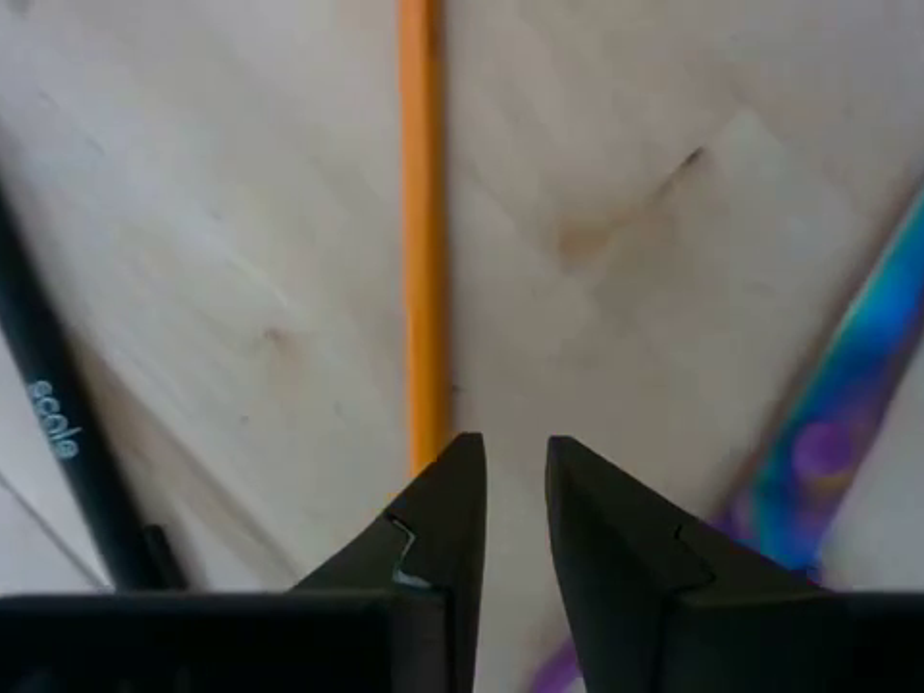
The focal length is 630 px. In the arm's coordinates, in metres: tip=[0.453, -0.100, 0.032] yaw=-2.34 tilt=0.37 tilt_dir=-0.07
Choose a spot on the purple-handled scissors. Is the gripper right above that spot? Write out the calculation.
Purple-handled scissors: at (867, 366)
Going straight down, the gripper lands at: (530, 438)
Gap right in the image: about 0.060 m
Gap up in the image: about 0.016 m
Image right, in the arm's axes = (cos(yaw), sin(yaw)) = (cos(-2.34), sin(-2.34)) = (-0.696, -0.718)
Image up, in the arm's axes = (-sin(yaw), cos(yaw)) = (0.718, -0.696)
Move = gap right * image right + gap up * image up = 0.060 * (-0.696, -0.718) + 0.016 * (0.718, -0.696) = (-0.030, -0.054) m
New position = tip + move = (0.453, -0.100) + (-0.030, -0.054) = (0.423, -0.154) m
Length of the move = sqrt((-0.030)^2 + (-0.054)^2) = 0.062 m
Lined up (within 0.02 m)? 0.062 >= 0.02, so no
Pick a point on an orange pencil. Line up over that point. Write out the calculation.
Orange pencil: at (422, 231)
Going straight down, the gripper lands at: (530, 438)
Gap right in the image: about -0.021 m
Gap up in the image: about 0.042 m
Image right, in the arm's axes = (cos(yaw), sin(yaw)) = (cos(-2.34), sin(-2.34)) = (-0.696, -0.718)
Image up, in the arm's axes = (-sin(yaw), cos(yaw)) = (0.718, -0.696)
Move = gap right * image right + gap up * image up = -0.021 * (-0.696, -0.718) + 0.042 * (0.718, -0.696) = (0.045, -0.014) m
New position = tip + move = (0.453, -0.100) + (0.045, -0.014) = (0.498, -0.114) m
Length of the move = sqrt(0.045^2 + (-0.014)^2) = 0.047 m
Lined up before the move (within 0.02 m)? 0.047 >= 0.02, so no
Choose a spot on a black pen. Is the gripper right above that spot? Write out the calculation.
Black pen: at (49, 387)
Going straight down, the gripper lands at: (530, 438)
Gap right in the image: about -0.106 m
Gap up in the image: about 0.009 m
Image right, in the arm's axes = (cos(yaw), sin(yaw)) = (cos(-2.34), sin(-2.34)) = (-0.696, -0.718)
Image up, in the arm's axes = (-sin(yaw), cos(yaw)) = (0.718, -0.696)
Move = gap right * image right + gap up * image up = -0.106 * (-0.696, -0.718) + 0.009 * (0.718, -0.696) = (0.080, 0.070) m
New position = tip + move = (0.453, -0.100) + (0.080, 0.070) = (0.533, -0.030) m
Length of the move = sqrt(0.080^2 + 0.070^2) = 0.106 m
Lined up (within 0.02 m)? 0.106 >= 0.02, so no
